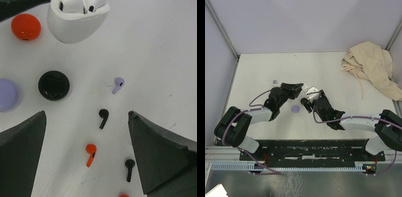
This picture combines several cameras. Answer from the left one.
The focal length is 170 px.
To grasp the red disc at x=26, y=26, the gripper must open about 0.048 meters.
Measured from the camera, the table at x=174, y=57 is 0.354 meters away.
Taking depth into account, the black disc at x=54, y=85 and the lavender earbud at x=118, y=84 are 0.111 meters apart.
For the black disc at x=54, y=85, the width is 0.047 meters.
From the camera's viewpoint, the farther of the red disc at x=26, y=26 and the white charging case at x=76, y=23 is the red disc.
